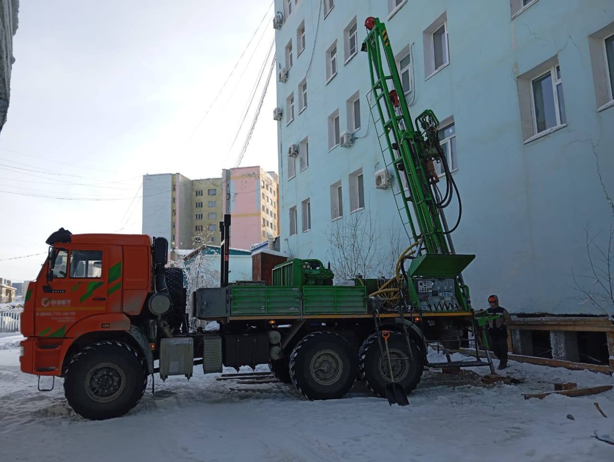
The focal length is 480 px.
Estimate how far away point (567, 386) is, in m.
7.664
